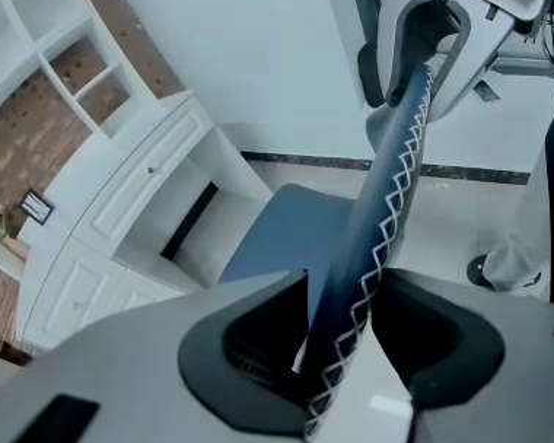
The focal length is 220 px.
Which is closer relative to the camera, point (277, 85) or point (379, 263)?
point (379, 263)

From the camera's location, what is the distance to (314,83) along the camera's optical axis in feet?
2.526

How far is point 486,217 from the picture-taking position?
2.183ft

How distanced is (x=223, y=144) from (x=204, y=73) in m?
0.520

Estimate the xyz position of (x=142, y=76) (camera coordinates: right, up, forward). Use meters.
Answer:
(-0.853, 0.783, 1.080)

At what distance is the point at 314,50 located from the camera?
0.629 m

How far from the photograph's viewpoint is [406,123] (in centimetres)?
10.4

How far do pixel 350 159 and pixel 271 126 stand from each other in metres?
0.487

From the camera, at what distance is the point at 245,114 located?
47.60 inches

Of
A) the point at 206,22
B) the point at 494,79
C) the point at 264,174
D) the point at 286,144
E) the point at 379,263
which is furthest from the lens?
the point at 264,174

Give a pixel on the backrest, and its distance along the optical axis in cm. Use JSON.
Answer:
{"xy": [395, 175], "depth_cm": 10.2}

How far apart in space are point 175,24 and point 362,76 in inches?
39.13

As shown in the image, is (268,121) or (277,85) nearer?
(277,85)

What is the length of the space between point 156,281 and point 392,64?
3.153 ft

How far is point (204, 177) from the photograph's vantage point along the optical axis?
1.576 meters

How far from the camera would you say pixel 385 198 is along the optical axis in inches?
3.99

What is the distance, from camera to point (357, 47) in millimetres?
634

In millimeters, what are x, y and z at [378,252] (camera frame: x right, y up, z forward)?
(48, -17, 100)
